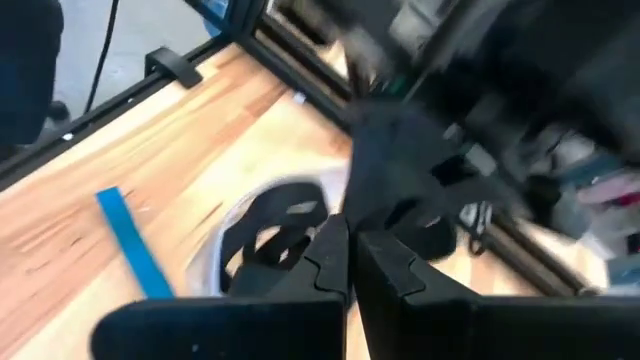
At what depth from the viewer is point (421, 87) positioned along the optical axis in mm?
125

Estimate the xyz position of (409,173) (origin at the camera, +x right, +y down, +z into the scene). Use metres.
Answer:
(0.038, -0.002, 0.135)

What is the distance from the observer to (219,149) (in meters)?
0.354

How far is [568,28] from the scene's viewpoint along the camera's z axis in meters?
0.099

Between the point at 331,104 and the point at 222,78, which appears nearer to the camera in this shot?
the point at 222,78

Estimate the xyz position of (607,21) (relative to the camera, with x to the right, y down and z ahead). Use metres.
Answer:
(0.082, -0.045, 0.092)

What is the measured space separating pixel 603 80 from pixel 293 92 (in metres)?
0.389

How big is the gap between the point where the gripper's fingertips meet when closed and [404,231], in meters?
0.047

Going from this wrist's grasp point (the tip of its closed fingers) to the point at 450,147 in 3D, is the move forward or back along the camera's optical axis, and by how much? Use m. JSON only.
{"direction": "forward", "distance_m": 0.019}

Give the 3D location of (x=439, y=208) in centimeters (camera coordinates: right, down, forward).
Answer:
(5.4, 1.3, 14.5)

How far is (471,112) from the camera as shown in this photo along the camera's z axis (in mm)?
128

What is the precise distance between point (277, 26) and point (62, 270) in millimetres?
383

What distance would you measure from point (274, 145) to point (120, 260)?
0.199m

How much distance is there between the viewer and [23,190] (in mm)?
256

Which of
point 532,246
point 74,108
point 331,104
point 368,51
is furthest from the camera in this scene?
point 74,108

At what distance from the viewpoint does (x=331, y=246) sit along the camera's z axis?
7.9 centimetres

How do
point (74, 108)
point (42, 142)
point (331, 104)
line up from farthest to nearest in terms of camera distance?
point (74, 108) → point (331, 104) → point (42, 142)

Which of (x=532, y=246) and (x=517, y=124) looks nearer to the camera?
(x=517, y=124)

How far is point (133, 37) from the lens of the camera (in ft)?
4.142

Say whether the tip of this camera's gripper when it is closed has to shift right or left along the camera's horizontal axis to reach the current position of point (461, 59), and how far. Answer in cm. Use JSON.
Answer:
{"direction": "right", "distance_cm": 4.2}

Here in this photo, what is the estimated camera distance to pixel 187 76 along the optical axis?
0.371m

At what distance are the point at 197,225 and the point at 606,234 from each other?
3.028 m

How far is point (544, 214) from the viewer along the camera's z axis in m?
0.147

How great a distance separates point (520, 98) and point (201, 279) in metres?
0.271

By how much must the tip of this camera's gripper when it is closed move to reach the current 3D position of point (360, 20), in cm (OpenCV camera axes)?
(0.4, -7.4, 0.3)

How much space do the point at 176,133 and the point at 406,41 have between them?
0.283 m

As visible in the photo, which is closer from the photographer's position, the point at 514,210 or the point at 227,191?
the point at 514,210
